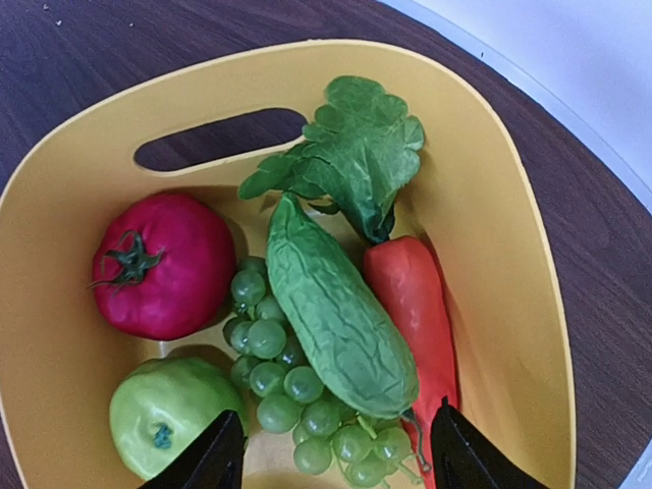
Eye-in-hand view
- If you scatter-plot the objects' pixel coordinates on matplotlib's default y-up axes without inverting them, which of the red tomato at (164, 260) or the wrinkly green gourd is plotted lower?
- The red tomato.
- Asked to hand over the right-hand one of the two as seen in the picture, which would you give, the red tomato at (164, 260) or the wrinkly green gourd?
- The wrinkly green gourd.
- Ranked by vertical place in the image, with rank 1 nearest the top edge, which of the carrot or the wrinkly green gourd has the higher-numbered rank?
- The wrinkly green gourd.
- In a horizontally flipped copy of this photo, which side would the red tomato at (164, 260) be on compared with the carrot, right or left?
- Right.
